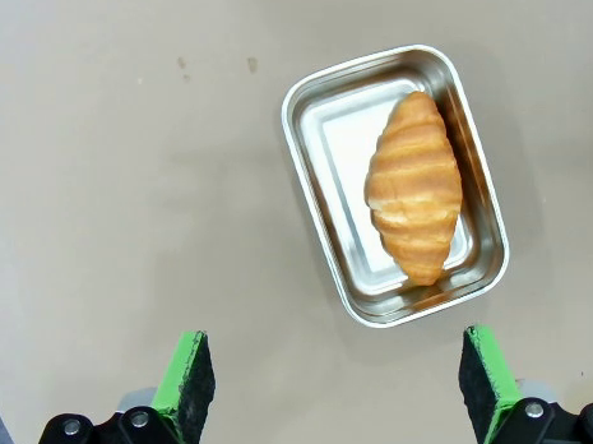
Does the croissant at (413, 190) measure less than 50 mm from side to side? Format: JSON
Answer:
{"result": false}
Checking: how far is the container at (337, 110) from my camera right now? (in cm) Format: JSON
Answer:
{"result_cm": 35.6}
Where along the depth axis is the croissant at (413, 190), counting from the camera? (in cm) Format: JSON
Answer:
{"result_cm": 32.1}
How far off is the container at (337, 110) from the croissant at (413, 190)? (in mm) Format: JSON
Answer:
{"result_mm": 90}
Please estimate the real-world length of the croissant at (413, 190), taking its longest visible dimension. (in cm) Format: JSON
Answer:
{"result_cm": 12.5}
